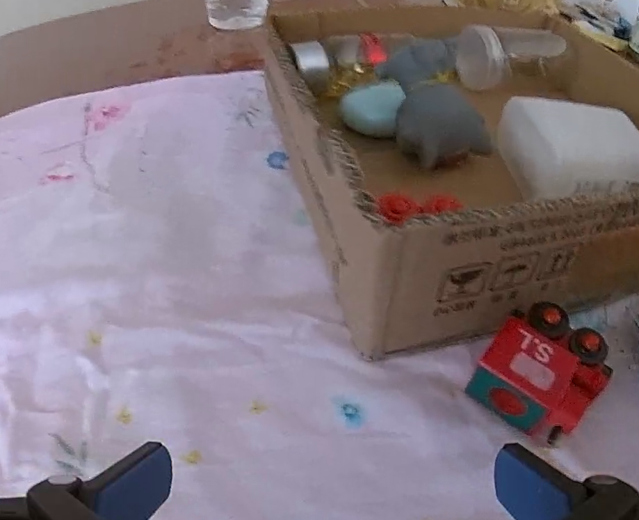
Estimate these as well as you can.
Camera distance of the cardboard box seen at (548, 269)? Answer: 0.203 m.
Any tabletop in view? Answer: Yes.
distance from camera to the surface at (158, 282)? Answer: Its depth is about 0.239 m.
